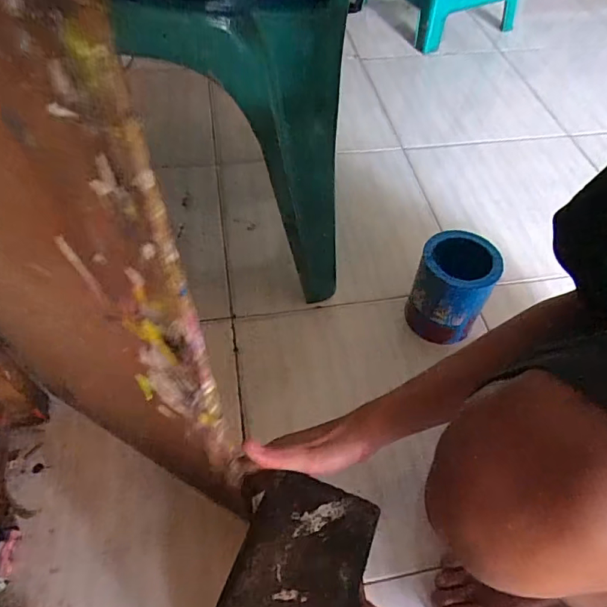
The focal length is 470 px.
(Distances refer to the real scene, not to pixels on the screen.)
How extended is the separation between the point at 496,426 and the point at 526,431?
1.4cm

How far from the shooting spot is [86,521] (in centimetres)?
55.6

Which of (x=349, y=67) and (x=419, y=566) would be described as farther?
(x=349, y=67)

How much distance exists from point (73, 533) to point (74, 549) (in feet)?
0.056

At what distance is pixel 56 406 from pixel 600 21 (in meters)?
1.963

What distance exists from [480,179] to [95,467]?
2.835 ft

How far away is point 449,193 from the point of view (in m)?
0.954

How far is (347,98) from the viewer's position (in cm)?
124.3

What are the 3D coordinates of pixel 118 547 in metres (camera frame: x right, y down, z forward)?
(-0.214, 0.284, 0.540)

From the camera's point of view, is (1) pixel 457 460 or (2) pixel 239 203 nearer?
(1) pixel 457 460

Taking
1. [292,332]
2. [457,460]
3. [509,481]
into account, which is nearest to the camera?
[509,481]

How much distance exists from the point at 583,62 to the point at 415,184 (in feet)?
3.999

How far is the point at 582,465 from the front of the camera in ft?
0.566

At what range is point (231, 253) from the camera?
960 millimetres

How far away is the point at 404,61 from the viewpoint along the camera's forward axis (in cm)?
127.7

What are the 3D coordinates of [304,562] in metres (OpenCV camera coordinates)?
(0.002, 0.211, 0.373)

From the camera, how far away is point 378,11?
1.257 meters

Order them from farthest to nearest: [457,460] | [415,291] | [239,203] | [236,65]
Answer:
[239,203]
[415,291]
[236,65]
[457,460]

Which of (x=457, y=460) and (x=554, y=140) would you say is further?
(x=554, y=140)

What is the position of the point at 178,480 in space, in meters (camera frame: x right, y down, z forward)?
(-0.154, 0.220, 0.578)

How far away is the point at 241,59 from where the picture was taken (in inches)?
20.19

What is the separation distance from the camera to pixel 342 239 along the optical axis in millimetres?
865

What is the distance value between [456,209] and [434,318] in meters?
0.343
